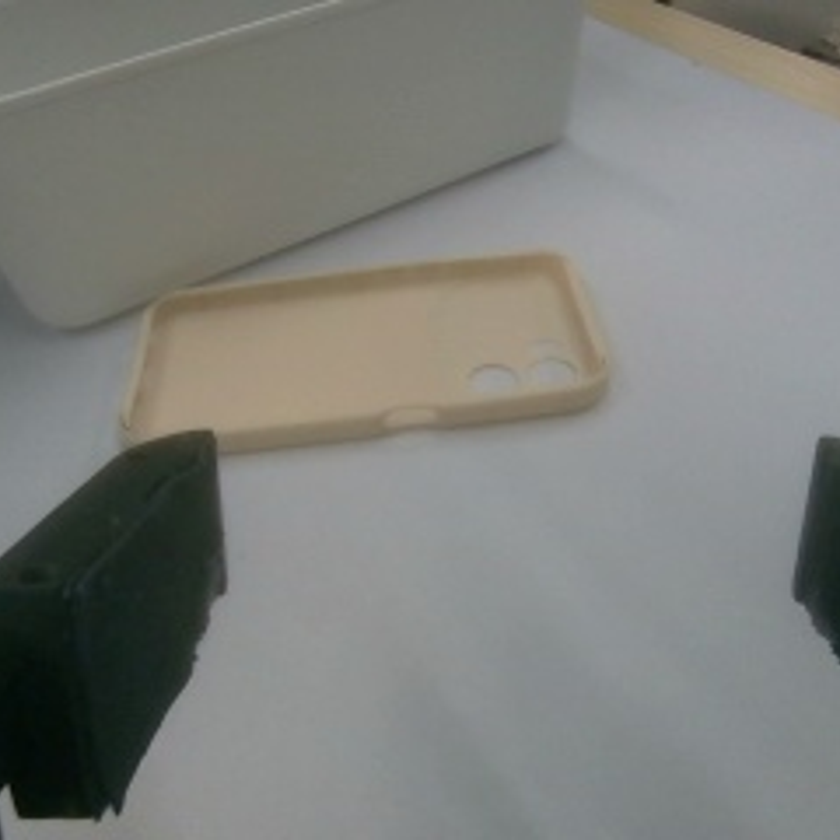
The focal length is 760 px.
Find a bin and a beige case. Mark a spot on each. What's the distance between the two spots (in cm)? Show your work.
Bin: at (225, 141), depth ~ 28.0 cm
Beige case: at (365, 358), depth ~ 28.1 cm
Gap across the image ~ 9.6 cm
Depth gap = 28.1 - 28.0 = 0.1 cm
Distance = sqrt(gap across the image**2 + depth gap**2) = sqrt(9.6**2 + 0.1**2) = 9.6 cm
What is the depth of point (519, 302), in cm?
29.8
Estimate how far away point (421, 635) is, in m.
0.207
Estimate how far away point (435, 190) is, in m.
0.357
